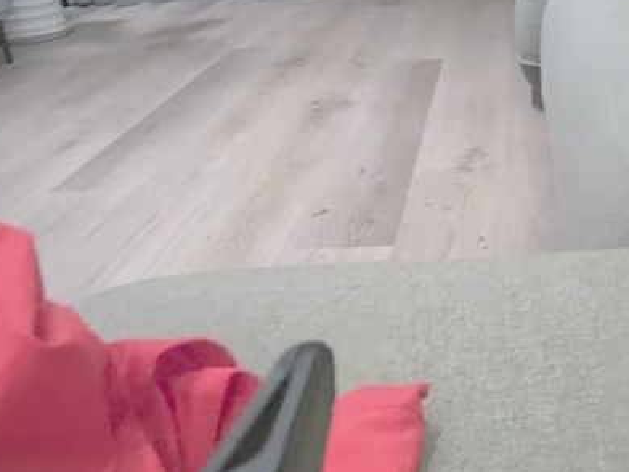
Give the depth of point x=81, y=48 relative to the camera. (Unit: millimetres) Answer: 3033
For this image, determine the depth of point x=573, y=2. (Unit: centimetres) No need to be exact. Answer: 121
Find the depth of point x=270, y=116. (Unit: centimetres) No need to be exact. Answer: 200
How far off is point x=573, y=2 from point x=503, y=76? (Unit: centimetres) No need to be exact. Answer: 88
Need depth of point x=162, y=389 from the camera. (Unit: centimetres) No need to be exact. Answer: 27
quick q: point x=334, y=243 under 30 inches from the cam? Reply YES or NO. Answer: NO.
